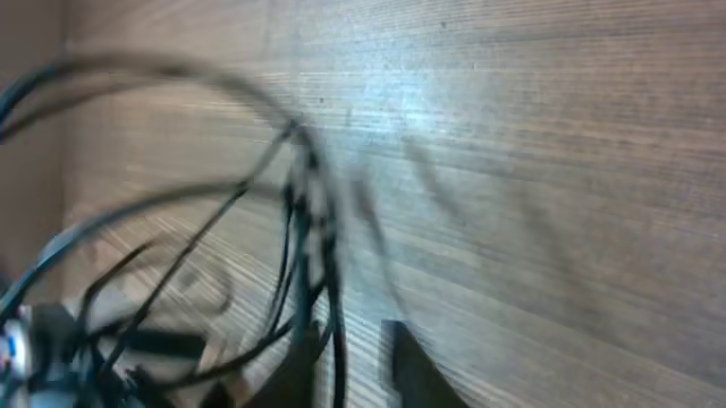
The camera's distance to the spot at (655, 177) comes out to 153 millimeters.
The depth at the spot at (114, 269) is 559 millimeters.
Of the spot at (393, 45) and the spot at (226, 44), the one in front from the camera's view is the spot at (393, 45).
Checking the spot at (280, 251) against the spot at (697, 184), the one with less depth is the spot at (697, 184).
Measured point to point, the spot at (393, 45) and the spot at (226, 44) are 193 millimeters apart.
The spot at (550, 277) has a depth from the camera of 179 millimeters.
